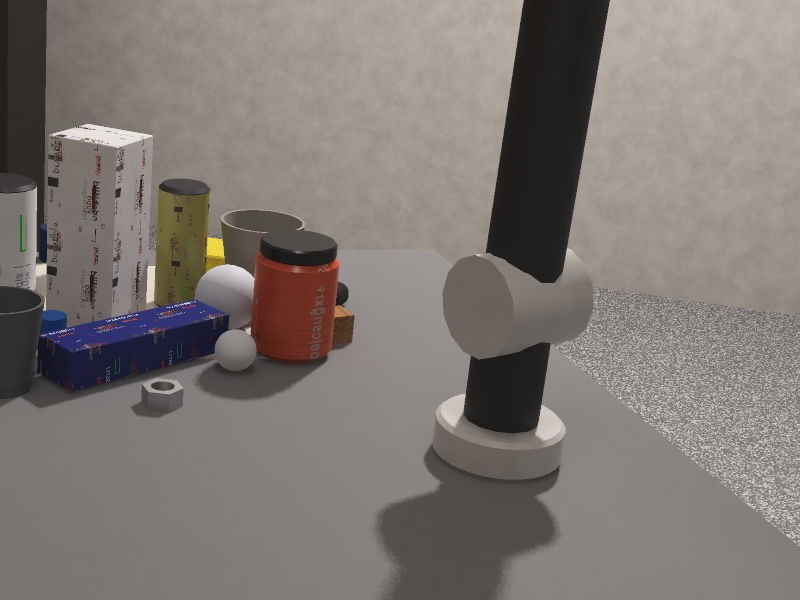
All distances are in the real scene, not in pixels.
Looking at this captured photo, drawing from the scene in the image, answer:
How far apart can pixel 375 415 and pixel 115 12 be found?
3424 millimetres

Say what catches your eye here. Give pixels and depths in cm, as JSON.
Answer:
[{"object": "nut", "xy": [162, 394], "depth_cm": 109.1}]

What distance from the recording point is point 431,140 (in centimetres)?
423.8

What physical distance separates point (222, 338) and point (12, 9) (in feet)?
9.48

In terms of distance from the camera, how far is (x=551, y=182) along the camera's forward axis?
3.197ft

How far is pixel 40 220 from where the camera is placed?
3988 mm

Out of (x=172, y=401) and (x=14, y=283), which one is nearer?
(x=172, y=401)

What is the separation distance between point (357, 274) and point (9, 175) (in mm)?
427

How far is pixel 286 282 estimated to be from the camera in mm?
1193

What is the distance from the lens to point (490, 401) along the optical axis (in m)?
1.04

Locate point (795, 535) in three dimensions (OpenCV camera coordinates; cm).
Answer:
(86.7, 51.6, 274.8)

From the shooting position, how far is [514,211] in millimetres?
987

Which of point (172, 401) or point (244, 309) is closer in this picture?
point (172, 401)

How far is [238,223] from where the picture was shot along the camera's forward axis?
1.39 meters

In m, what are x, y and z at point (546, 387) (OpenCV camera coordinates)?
(0.145, 0.087, 1.242)

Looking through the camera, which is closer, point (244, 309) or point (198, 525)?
point (198, 525)

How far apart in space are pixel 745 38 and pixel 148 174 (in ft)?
10.39

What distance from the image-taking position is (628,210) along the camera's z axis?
4.22m
